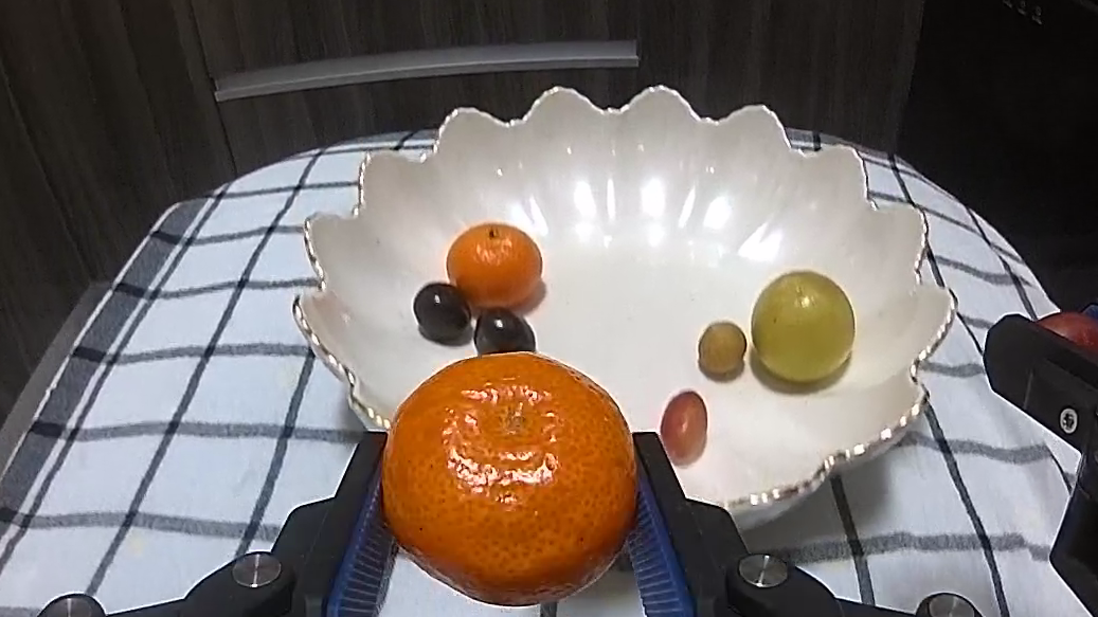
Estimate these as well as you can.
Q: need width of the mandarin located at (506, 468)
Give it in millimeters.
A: It measures about 40 mm.
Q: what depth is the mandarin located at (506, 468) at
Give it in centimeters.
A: Depth: 9.3 cm.
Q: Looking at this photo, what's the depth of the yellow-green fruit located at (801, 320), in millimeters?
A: That's 250 mm.
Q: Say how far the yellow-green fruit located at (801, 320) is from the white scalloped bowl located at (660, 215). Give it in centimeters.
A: That's roughly 13.5 cm.
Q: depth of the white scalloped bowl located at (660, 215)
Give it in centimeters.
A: 36.9 cm from the camera.
